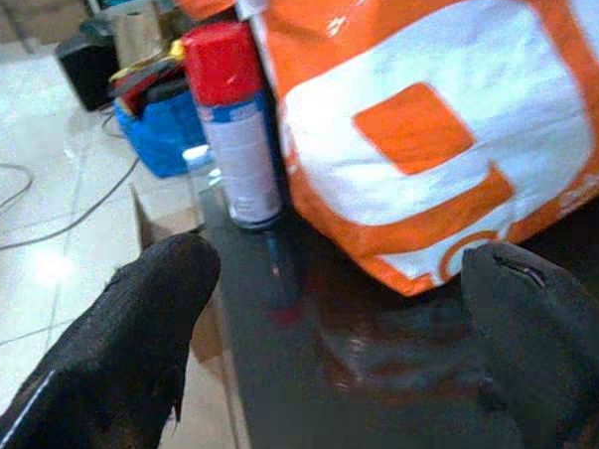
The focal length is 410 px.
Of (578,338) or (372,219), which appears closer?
(578,338)

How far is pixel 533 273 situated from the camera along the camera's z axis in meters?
0.07

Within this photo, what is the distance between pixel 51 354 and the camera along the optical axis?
0.202ft

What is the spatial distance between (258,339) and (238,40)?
0.25m

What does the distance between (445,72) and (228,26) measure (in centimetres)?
19.1

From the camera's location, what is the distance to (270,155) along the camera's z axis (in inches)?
16.87

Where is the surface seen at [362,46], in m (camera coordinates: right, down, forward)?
(0.037, -0.106, 0.241)

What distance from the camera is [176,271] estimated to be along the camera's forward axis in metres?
0.08

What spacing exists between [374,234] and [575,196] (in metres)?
0.17

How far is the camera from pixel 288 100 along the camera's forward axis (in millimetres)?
316

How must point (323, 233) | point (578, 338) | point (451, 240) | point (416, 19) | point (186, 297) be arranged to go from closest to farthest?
point (578, 338)
point (186, 297)
point (416, 19)
point (451, 240)
point (323, 233)

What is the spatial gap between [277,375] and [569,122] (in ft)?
0.93

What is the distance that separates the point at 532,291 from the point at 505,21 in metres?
0.21

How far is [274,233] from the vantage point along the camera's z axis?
1.418ft

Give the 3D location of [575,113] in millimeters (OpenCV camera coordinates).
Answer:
(187, -75, 271)

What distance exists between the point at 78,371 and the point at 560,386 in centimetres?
7.3

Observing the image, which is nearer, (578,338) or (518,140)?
(578,338)

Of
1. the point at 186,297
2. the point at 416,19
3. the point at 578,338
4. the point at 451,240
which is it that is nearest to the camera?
the point at 578,338

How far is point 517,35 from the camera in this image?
23.2 cm

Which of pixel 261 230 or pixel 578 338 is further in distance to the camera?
pixel 261 230

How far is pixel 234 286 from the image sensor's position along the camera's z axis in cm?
39.5

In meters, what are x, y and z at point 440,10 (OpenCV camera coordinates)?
(0.078, -0.118, 0.223)

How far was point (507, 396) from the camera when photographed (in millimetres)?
79
